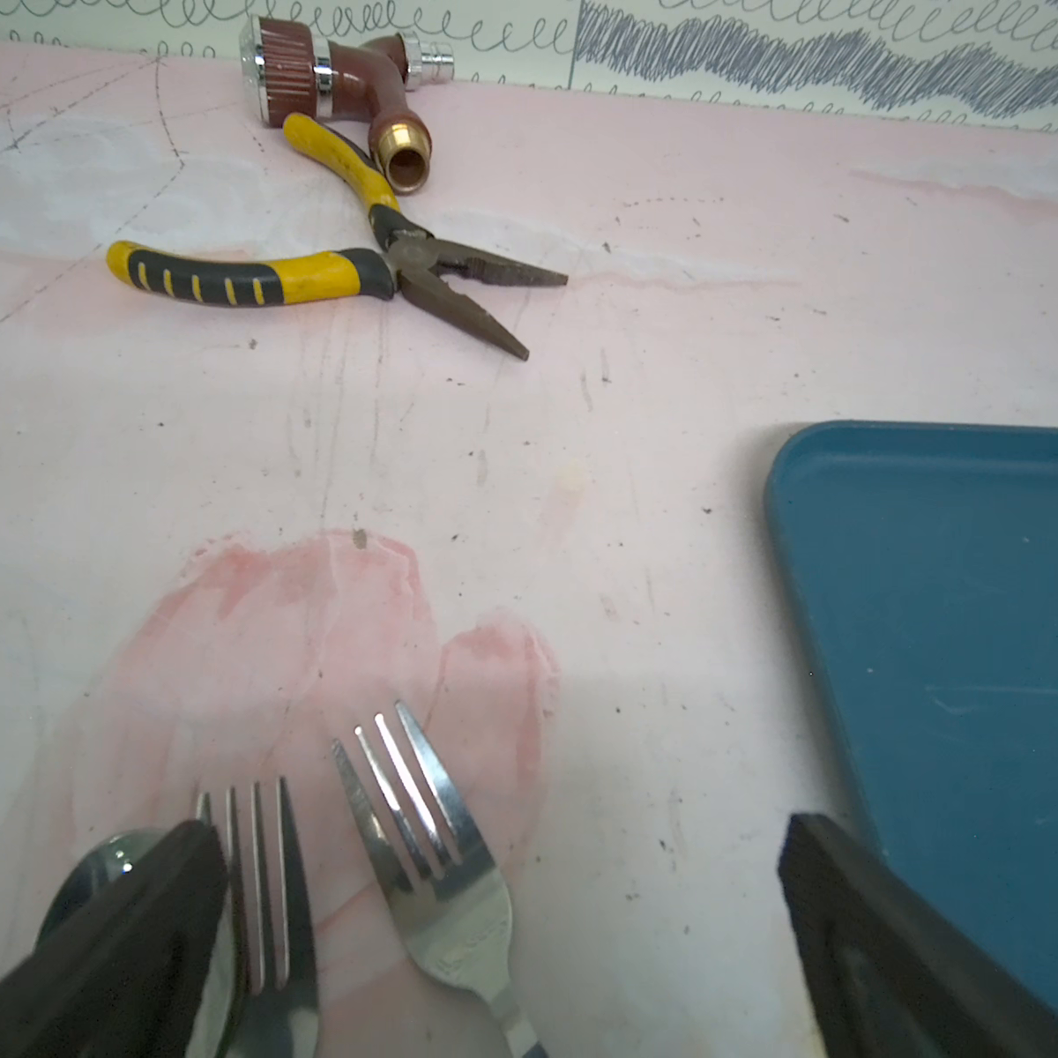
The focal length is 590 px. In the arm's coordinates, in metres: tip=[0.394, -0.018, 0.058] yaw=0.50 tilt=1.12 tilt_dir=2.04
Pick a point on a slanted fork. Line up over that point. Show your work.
Slanted fork: pixel (427, 850)
Spot straight below the gripper: (493, 890)
Error right in the image ≈ -0.014 m
Error up in the image ≈ 0.008 m
Image right, in the arm's axes = (cos(yaw), sin(yaw)) = (cos(0.50), sin(0.50)) = (0.878, 0.479)
Image up, in the arm's axes = (-sin(yaw), cos(yaw)) = (-0.479, 0.878)
Move = error right * image right + error up * image up = -0.014 * (0.878, 0.479) + 0.008 * (-0.479, 0.878) = (-0.016, 0.000) m
New position = tip + move = (0.394, -0.018) + (-0.016, 0.000) = (0.378, -0.018) m
Length of the move = sqrt((-0.016)^2 + 0.000^2) = 0.016 m
Lined up before moving (within 0.02 m)? 0.016 < 0.02, so yes
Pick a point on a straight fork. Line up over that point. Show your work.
Straight fork: pixel (258, 880)
Spot straight below the gripper: (493, 890)
Error right in the image ≈ -0.048 m
Error up in the image ≈ 0.001 m
Image right, in the arm's axes = (cos(yaw), sin(yaw)) = (cos(0.50), sin(0.50)) = (0.878, 0.479)
Image up, in the arm's axes = (-sin(yaw), cos(yaw)) = (-0.479, 0.878)
Move = error right * image right + error up * image up = -0.048 * (0.878, 0.479) + 0.001 * (-0.479, 0.878) = (-0.043, -0.022) m
New position = tip + move = (0.394, -0.018) + (-0.043, -0.022) = (0.351, -0.040) m
Length of the move = sqrt((-0.043)^2 + (-0.022)^2) = 0.048 m
Lined up before moving (within 0.02 m)? 0.048 >= 0.02, so no
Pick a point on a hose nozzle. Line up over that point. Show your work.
Hose nozzle: pixel (345, 76)
Spot straight below the gripper: (493, 890)
Error right in the image ≈ -0.073 m
Error up in the image ≈ 0.295 m
Image right, in the arm's axes = (cos(yaw), sin(yaw)) = (cos(0.50), sin(0.50)) = (0.878, 0.479)
Image up, in the arm's axes = (-sin(yaw), cos(yaw)) = (-0.479, 0.878)
Move = error right * image right + error up * image up = -0.073 * (0.878, 0.479) + 0.295 * (-0.479, 0.878) = (-0.205, 0.224) m
New position = tip + move = (0.394, -0.018) + (-0.205, 0.224) = (0.189, 0.206) m
Length of the move = sqrt((-0.205)^2 + 0.224^2) = 0.304 m
Lined up before moving (within 0.02 m)? 0.304 >= 0.02, so no
